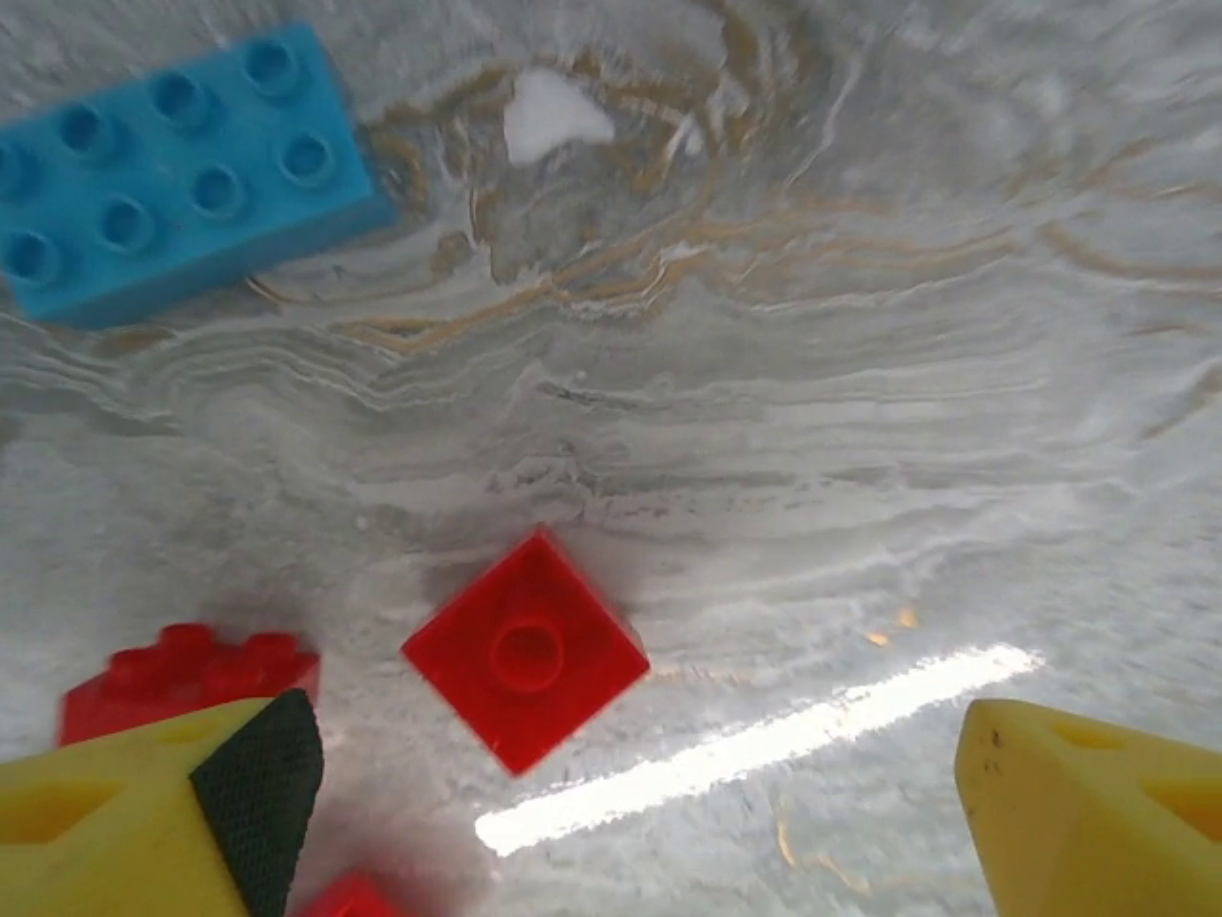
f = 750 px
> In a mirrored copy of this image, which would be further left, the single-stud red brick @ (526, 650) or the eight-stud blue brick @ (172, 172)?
the single-stud red brick
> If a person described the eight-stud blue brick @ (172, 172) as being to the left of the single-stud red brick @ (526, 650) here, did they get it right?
yes
